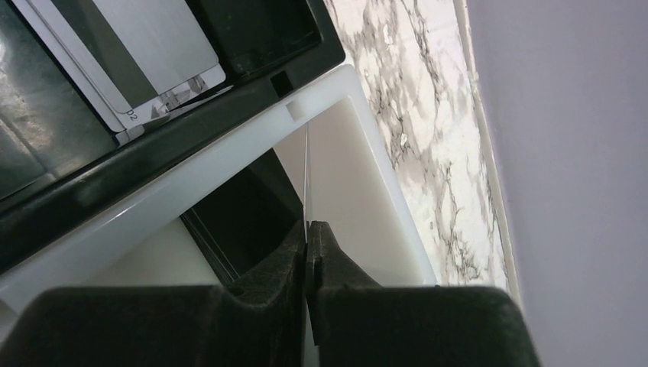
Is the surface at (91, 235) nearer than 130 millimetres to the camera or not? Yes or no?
Yes.
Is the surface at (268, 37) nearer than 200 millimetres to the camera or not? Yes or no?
Yes.
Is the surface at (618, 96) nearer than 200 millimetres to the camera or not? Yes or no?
No.
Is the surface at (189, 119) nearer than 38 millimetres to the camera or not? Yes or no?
No.
